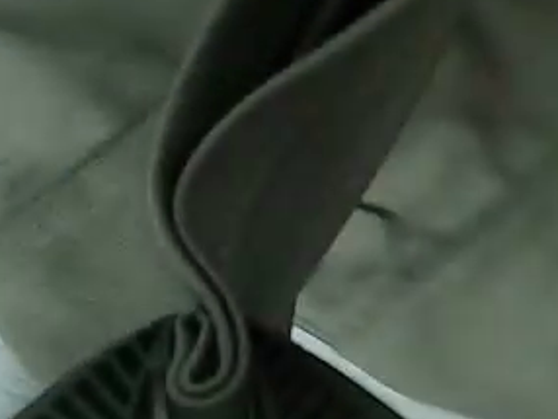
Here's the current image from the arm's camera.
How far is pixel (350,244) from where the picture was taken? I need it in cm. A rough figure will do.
Looks like 23 cm.
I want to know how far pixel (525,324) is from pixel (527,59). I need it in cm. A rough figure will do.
roughly 7 cm
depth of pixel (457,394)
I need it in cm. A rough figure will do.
I'd estimate 24 cm.
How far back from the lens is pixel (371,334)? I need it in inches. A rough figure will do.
I'd estimate 9 in.
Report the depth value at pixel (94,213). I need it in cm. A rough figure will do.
It's 23 cm away.
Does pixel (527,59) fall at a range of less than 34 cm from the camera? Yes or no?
yes
